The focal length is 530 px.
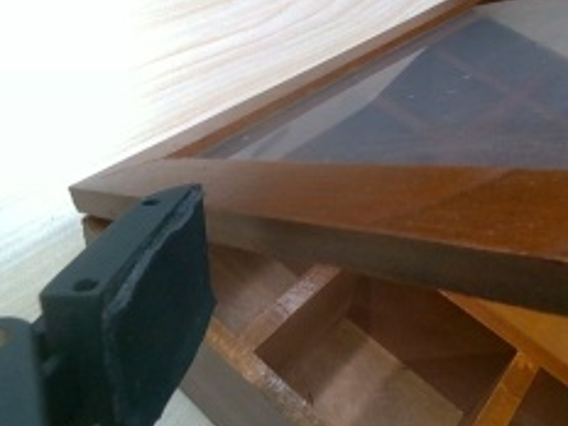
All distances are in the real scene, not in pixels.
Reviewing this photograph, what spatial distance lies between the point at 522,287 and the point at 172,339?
0.05 meters

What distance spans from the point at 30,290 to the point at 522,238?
0.634ft

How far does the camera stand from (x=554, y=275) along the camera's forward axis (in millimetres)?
63

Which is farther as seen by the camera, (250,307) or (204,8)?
(204,8)

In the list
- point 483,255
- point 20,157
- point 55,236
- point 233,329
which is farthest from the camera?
point 20,157

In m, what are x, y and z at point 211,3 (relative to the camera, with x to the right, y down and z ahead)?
(-0.051, -0.149, 0.375)

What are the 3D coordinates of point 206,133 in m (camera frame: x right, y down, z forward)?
(-0.028, -0.029, 0.198)

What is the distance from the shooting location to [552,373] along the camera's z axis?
0.15m

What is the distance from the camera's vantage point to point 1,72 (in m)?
0.30

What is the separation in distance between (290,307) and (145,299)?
0.09 meters

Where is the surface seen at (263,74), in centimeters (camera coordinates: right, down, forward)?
(-1.2, -8.5, 32.5)

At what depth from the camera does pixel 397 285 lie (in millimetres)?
181

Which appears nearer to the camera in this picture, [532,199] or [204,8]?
[532,199]

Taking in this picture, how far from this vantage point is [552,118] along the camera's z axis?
14.7cm

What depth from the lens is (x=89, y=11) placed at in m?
0.35

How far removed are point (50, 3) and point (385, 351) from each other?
0.30 m

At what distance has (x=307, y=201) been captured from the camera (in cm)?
10.3

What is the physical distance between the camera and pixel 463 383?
183 mm

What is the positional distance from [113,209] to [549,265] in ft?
0.42

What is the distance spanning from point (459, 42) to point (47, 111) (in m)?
0.21

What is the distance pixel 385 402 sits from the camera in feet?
0.63

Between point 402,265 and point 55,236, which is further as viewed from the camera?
point 55,236

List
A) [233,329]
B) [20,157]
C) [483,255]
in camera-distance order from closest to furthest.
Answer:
[483,255] < [233,329] < [20,157]
